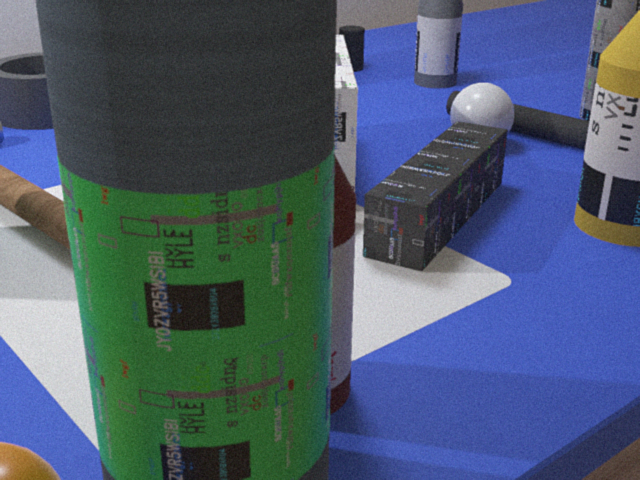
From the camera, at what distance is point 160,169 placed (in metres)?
0.222

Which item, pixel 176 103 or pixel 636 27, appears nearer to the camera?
pixel 176 103

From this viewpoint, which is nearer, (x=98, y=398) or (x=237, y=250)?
(x=237, y=250)

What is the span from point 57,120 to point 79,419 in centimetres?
18.9

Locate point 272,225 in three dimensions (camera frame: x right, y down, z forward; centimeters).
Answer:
(-1.4, -0.4, 23.8)

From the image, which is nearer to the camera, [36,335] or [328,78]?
[328,78]

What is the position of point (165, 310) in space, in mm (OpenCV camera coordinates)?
(-46, 21, 242)

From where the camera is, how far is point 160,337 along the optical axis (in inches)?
9.69

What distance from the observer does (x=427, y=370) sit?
0.417m

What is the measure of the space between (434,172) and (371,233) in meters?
0.064

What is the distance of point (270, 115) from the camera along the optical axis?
0.732 feet

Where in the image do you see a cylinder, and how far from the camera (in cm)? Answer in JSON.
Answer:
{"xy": [354, 45], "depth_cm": 93.3}

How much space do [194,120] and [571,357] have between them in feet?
0.936

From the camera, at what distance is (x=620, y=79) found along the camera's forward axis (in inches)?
20.09

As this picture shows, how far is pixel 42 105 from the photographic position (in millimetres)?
742

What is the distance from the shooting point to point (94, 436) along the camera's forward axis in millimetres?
369

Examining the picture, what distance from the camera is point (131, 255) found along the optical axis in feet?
0.774

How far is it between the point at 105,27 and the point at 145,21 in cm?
1.1
